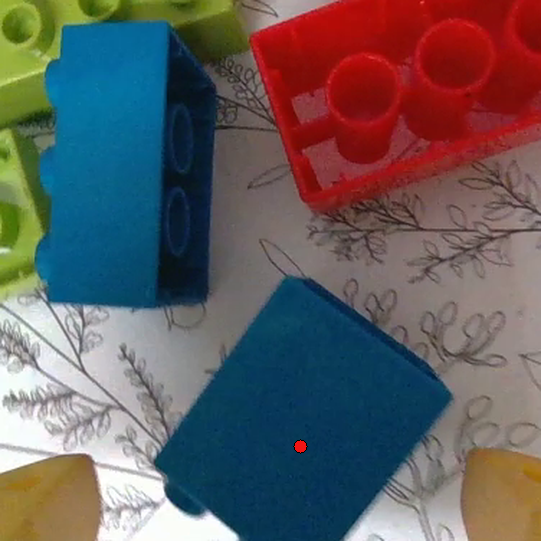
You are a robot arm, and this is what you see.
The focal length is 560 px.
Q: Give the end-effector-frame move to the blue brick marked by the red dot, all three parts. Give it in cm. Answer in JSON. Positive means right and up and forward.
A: {"right_cm": 0.3, "up_cm": 1.0, "forward_cm": -0.3}
